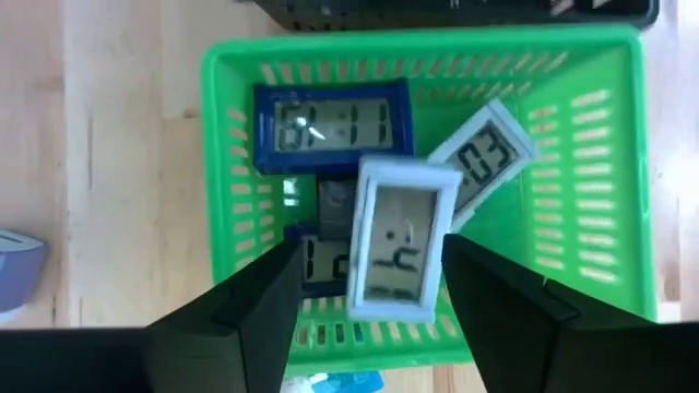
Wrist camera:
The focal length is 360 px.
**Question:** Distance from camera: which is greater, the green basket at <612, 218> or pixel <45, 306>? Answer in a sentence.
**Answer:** Between pixel <45, 306> and the green basket at <612, 218>, the one that lies farther from the camera is pixel <45, 306>.

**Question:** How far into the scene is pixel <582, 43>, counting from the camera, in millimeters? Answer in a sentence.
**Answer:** Pixel <582, 43> sits 124 mm from the camera.

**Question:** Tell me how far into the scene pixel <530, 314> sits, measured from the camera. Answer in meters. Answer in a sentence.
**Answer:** The camera sees pixel <530, 314> at a depth of 0.066 m.

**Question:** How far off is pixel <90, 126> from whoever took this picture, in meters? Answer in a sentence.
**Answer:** In this image, the depth of pixel <90, 126> is roughly 0.171 m.

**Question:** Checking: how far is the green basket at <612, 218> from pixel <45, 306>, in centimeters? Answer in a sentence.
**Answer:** The Euclidean distance from the green basket at <612, 218> to pixel <45, 306> measures 25.2 cm.

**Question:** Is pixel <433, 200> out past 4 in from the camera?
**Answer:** yes

